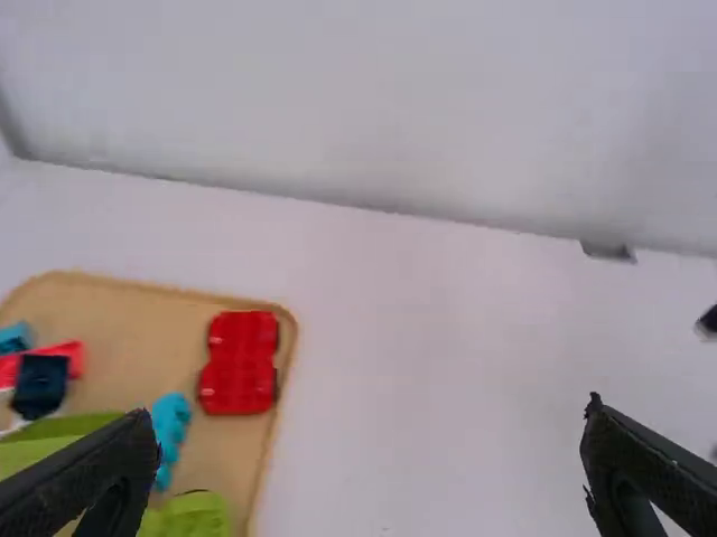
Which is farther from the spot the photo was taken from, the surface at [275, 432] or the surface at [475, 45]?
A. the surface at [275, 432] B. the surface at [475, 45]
B.
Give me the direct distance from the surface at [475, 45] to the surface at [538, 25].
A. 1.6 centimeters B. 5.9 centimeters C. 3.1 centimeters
B.
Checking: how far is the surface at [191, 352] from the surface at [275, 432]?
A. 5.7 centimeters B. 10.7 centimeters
B.
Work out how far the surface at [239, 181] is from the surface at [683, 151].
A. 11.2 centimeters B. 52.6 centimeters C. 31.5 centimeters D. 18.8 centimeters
B.
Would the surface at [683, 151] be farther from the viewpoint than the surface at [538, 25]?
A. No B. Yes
B.
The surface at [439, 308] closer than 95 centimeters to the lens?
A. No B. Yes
B.
